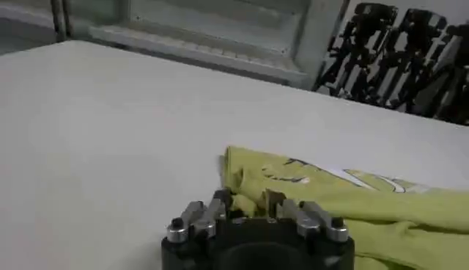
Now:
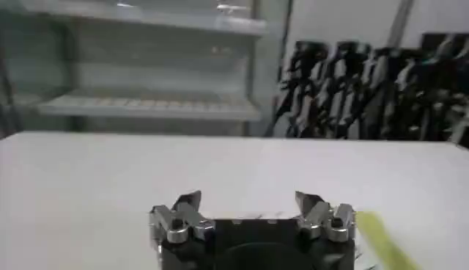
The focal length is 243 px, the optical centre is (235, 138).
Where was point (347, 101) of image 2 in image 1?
[400, 81]
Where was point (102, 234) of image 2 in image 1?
[145, 131]
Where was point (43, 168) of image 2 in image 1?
[95, 72]
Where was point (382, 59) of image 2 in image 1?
[455, 39]
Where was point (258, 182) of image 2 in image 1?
[297, 125]
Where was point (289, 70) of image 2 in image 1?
[344, 36]
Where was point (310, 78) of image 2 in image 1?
[366, 46]
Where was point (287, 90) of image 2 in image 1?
[335, 58]
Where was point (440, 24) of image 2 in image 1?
out of view
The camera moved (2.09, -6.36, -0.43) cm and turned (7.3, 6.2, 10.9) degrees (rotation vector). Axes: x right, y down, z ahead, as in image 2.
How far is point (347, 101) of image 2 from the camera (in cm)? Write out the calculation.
Same point in image 1: (400, 81)
Lens distortion: small
Corrected for the turn = (400, 81) rotated by (-7.3, -6.2, -10.9) degrees = (351, 90)
Shift in y = 90 - 101 = -11 px
Pixels from centre = 90 - 138 = -48 px
Depth = (focal length * move down - pixels from centre * move ahead) / shift = (243 * (-6.36) - (-48) * (-0.43)) / (-11) = (-1545.48 - 20.64) / (-11) = -1566.12 / (-11) = 142.4 cm
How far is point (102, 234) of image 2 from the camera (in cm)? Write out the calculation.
Same point in image 1: (145, 131)
Lens distortion: small
Corrected for the turn = (145, 131) rotated by (-7.3, -6.2, -10.9) degrees = (116, 183)
Shift in y = 183 - 234 = -51 px
Pixels from centre = 183 - 138 = 45 px
Depth = (focal length * move down - pixels from centre * move ahead) / shift = (243 * (-6.36) - 45 * (-0.43)) / (-51) = (-1545.48 - (-19.35)) / (-51) = -1526.13 / (-51) = 29.9 cm
